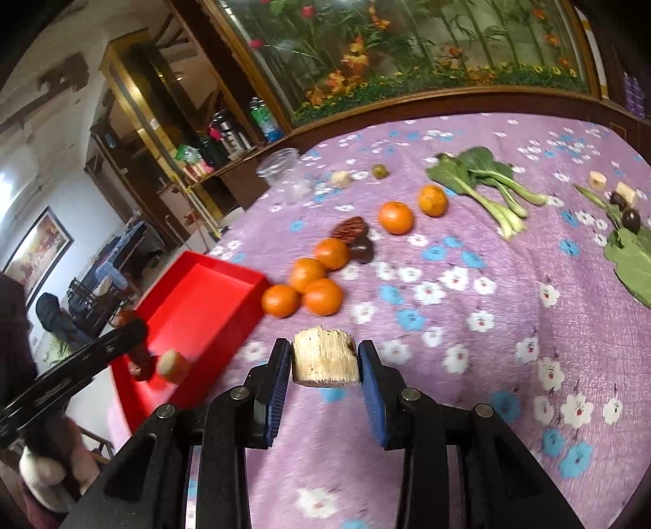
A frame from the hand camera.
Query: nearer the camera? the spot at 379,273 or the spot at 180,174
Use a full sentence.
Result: For the spot at 379,273 versus the spot at 180,174, closer to the camera is the spot at 379,273.
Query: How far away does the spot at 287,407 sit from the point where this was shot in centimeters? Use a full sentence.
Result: By my estimate, the spot at 287,407 is 16.9 cm from the camera.
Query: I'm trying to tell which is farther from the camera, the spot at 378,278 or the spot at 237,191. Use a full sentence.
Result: Looking at the spot at 378,278 and the spot at 237,191, the one further back is the spot at 237,191.
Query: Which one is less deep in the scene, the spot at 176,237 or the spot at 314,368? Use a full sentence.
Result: Between the spot at 314,368 and the spot at 176,237, the nearer to the camera turns out to be the spot at 314,368.
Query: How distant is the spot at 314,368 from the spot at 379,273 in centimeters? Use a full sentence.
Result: Measured in 3D, the distance from the spot at 379,273 to the spot at 314,368 is 13.9 cm.
